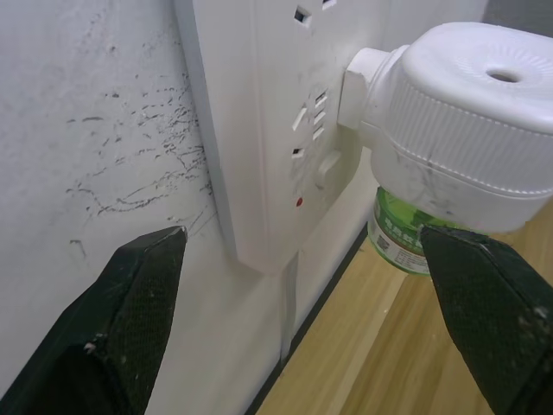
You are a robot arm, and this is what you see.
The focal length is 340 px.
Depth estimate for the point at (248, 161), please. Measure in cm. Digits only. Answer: 11.4
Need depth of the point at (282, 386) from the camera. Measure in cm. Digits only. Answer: 28.8
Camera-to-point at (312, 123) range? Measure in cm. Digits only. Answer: 12.4
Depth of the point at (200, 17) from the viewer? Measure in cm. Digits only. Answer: 8.3
